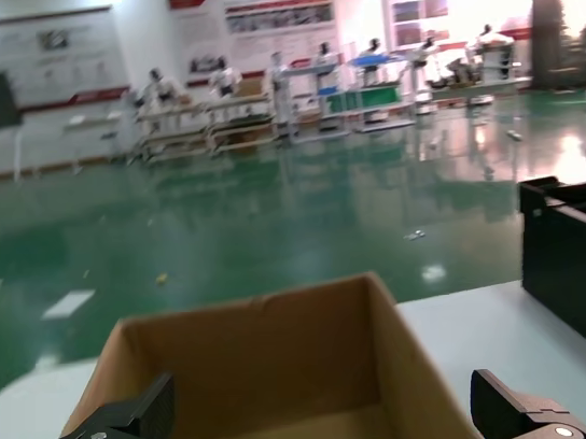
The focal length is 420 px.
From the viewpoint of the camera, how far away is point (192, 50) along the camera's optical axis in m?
6.90

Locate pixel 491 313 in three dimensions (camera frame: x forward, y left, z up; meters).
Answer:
(0.572, -0.273, -0.129)

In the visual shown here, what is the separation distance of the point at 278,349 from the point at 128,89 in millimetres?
7204

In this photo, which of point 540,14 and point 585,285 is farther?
point 540,14

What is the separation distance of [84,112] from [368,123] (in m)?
4.51

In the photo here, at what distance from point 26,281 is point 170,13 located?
5.07 m

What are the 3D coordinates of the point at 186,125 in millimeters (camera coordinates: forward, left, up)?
(6580, 1640, 1465)

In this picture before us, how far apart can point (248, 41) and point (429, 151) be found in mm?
3696

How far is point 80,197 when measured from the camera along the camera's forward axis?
5441 millimetres

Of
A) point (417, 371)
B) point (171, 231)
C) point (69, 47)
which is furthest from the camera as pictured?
point (69, 47)

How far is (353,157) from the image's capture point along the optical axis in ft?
17.91

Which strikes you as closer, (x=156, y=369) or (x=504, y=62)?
(x=156, y=369)

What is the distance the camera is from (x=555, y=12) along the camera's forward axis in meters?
6.28

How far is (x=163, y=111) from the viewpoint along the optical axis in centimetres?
654.9

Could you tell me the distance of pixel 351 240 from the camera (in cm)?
314.8

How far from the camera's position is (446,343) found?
20.83 inches

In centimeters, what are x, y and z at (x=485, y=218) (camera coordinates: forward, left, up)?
(308.9, -143.3, 0.4)

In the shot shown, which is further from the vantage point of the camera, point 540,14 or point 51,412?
point 540,14

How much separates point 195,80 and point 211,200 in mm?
3329

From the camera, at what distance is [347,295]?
0.41 m

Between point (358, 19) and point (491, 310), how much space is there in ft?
24.02

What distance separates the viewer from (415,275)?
251.2 centimetres

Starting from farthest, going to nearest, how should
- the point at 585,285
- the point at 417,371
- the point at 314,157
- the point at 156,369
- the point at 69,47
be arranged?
the point at 69,47 > the point at 314,157 > the point at 585,285 > the point at 156,369 > the point at 417,371
